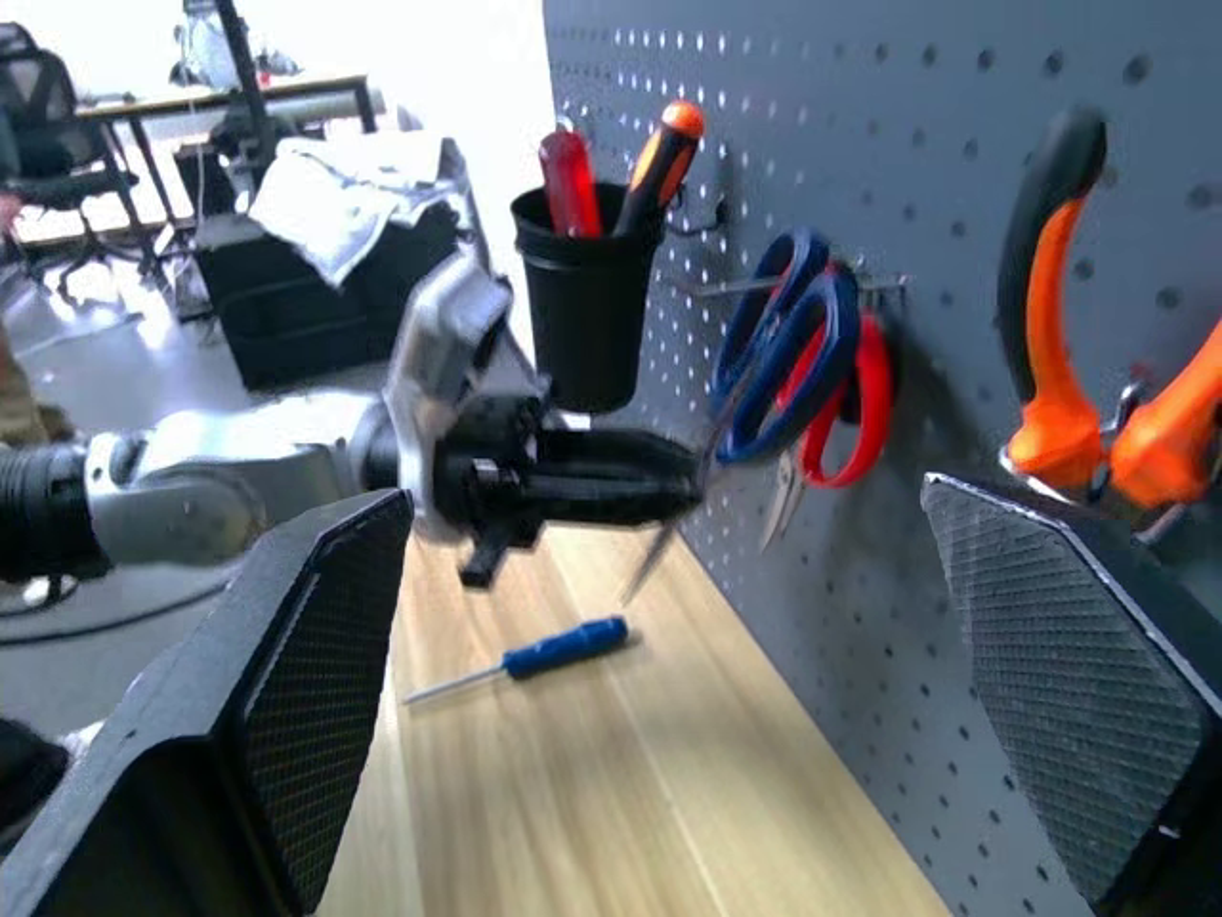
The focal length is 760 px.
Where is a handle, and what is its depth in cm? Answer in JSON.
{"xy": [669, 151], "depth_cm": 36.6}
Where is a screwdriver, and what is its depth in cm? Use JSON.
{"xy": [604, 635], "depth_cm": 51.3}
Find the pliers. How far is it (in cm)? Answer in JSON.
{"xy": [1156, 459], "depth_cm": 17.0}
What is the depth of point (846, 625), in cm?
38.4
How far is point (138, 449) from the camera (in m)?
0.34
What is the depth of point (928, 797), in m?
0.35
